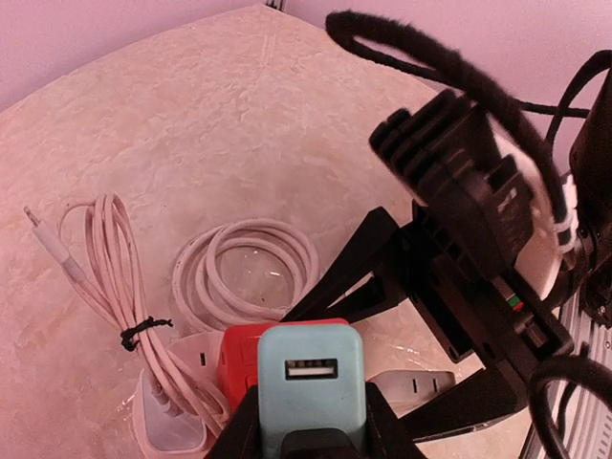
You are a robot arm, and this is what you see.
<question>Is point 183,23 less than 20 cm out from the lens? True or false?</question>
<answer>false</answer>
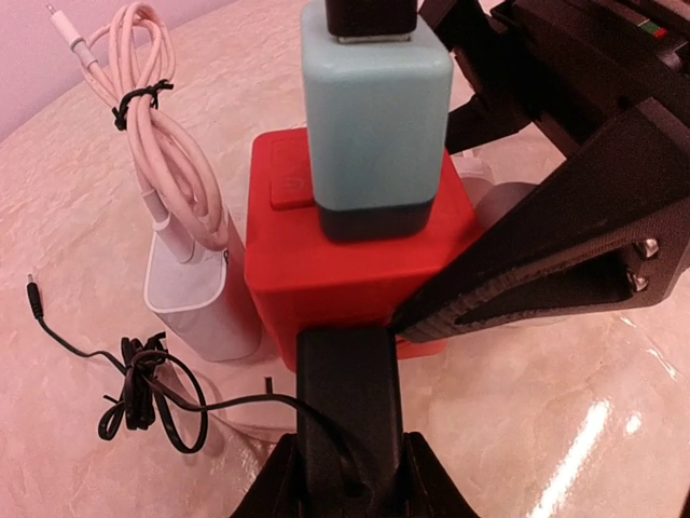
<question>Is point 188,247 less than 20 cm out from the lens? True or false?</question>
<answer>true</answer>
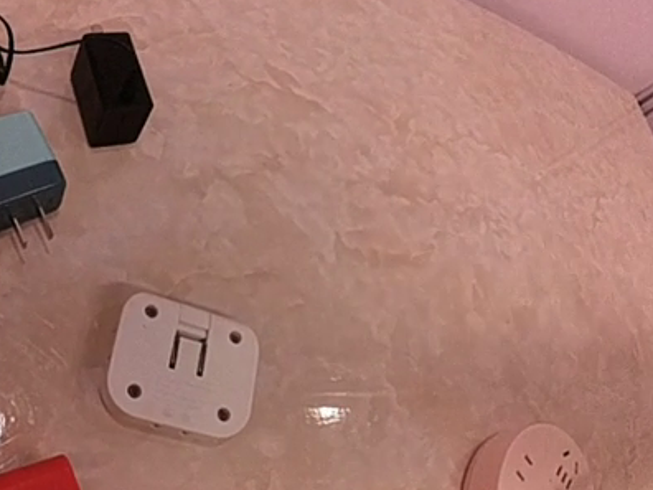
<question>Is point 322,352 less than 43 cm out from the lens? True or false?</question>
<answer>true</answer>
